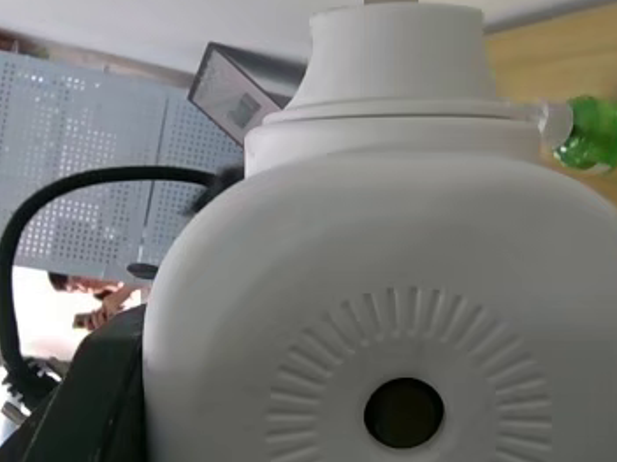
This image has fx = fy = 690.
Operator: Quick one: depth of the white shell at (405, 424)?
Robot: The depth is 7.4 cm.
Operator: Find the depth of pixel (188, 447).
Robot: Pixel (188, 447) sits about 7.1 cm away.
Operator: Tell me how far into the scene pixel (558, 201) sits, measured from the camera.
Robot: Roughly 6.9 cm.
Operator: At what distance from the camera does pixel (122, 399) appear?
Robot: 6.9 cm, roughly.
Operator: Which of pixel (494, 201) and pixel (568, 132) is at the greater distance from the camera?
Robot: It's pixel (568, 132).
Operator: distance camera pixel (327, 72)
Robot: Approximately 7.9 cm.
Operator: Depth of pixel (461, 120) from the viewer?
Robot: Maybe 7.4 cm.
